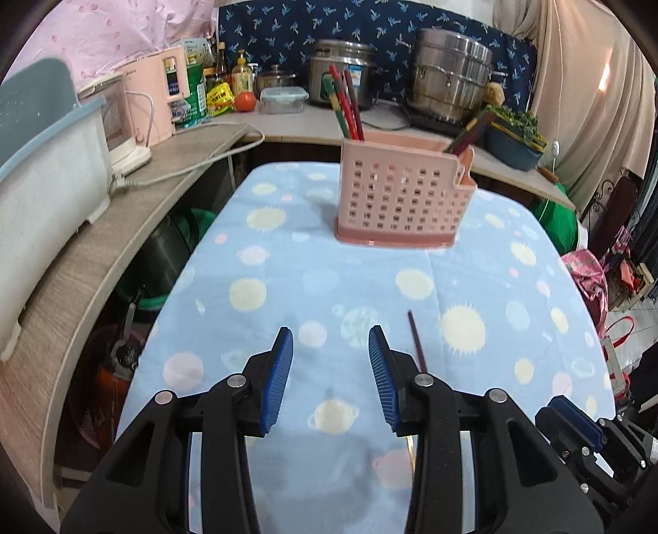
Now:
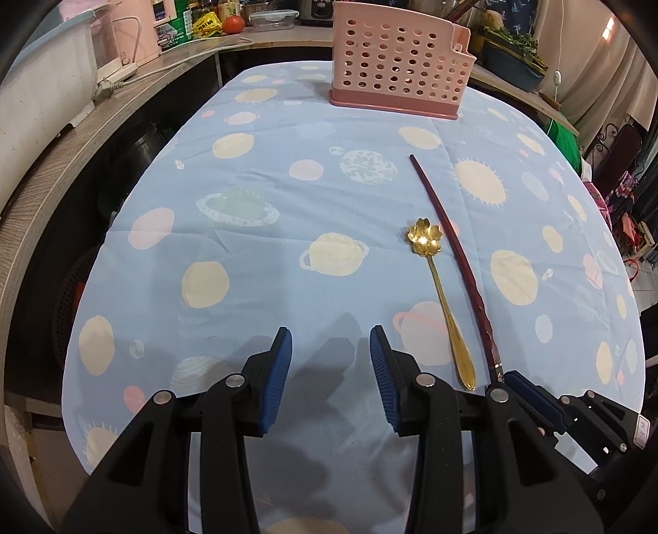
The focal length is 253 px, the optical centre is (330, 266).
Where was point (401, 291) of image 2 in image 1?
[380, 444]
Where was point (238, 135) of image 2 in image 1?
[251, 280]
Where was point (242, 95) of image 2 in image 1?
[253, 216]
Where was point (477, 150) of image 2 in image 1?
[467, 287]
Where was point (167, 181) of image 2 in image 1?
[191, 324]
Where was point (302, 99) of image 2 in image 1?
[309, 231]
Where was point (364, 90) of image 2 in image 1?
[368, 229]
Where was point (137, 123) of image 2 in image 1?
hidden
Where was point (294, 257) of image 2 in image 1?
[303, 419]
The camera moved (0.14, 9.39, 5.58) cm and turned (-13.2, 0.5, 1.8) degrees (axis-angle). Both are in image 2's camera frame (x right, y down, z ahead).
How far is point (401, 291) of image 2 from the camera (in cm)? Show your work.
Same point in image 1: (380, 444)
Lens distortion: too large to triangulate
Estimated depth ~ 15.5 cm
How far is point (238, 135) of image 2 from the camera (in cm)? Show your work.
Same point in image 1: (251, 280)
Lens distortion: too large to triangulate
Estimated depth ~ 23.4 cm
